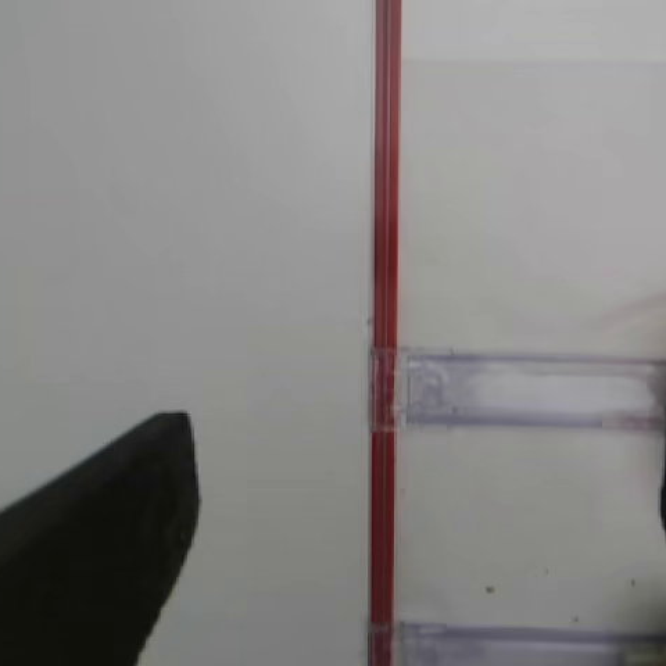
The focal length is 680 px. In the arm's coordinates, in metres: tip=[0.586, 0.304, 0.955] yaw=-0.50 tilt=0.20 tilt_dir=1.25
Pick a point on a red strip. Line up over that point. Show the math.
Red strip: pixel (379, 588)
Where the gripper would land: (439, 293)
Error right in the image ≈ -0.030 m
Error up in the image ≈ -0.143 m
Image right, in the arm's axes = (cos(yaw), sin(yaw)) = (cos(-0.50), sin(-0.50)) = (0.878, -0.479)
Image up, in the arm's axes = (-sin(yaw), cos(yaw)) = (0.479, 0.878)
Move = error right · image right + error up · image up = -0.030 · (0.878, -0.479) + (-0.143) · (0.479, 0.878) = (-0.095, -0.111) m
Goal = tip + move = (0.586, 0.304) + (-0.095, -0.111) = (0.491, 0.193) m
Length of the move = √((-0.095)² + (-0.111)²) = 0.146 m
Lined up to begin with (within 0.02 m)? 0.146 ≥ 0.02, so no
